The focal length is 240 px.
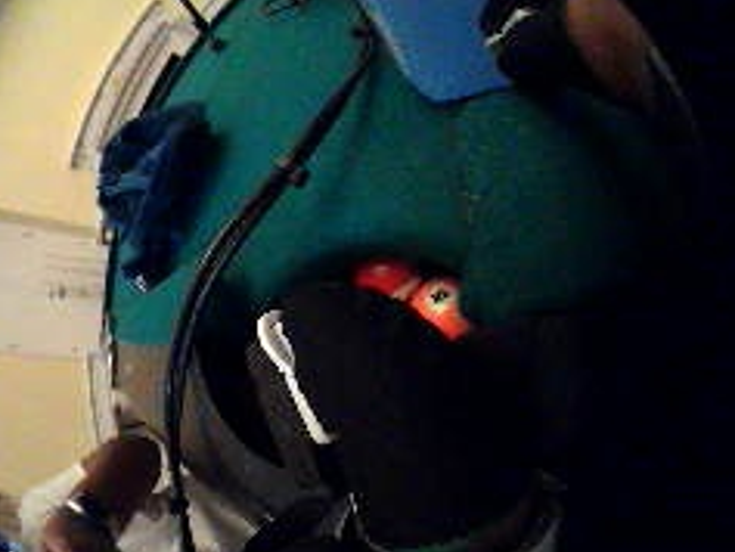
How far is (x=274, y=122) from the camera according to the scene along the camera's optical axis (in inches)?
6.55

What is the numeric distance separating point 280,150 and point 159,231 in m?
0.17

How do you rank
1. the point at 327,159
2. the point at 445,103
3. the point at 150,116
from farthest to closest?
the point at 150,116 > the point at 327,159 > the point at 445,103

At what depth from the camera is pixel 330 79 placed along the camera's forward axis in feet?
0.47

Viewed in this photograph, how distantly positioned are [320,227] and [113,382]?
1.587ft

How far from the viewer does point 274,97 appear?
174mm

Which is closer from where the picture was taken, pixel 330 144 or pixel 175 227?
pixel 330 144

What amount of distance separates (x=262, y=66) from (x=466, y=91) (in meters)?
0.26

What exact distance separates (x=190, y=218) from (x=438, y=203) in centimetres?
25.5

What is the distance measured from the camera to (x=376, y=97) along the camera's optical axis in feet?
0.40

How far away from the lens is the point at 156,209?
6.72 inches

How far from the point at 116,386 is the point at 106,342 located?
0.09 metres

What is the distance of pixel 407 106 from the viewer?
0.370ft

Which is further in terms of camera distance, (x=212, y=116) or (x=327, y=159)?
(x=212, y=116)

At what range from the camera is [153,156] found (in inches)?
6.81

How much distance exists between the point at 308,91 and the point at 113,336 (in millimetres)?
507

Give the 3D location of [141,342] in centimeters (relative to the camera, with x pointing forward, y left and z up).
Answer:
(17.8, 23.8, -7.4)

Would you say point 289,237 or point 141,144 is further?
point 141,144

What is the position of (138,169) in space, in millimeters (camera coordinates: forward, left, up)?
(178, 253, 128)

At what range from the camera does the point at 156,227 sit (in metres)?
0.19

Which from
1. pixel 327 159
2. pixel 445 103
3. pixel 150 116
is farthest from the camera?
pixel 150 116

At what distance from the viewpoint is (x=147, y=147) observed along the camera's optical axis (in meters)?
0.22

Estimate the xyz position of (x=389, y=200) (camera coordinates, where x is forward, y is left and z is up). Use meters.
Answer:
(0.114, -0.011, 0.036)
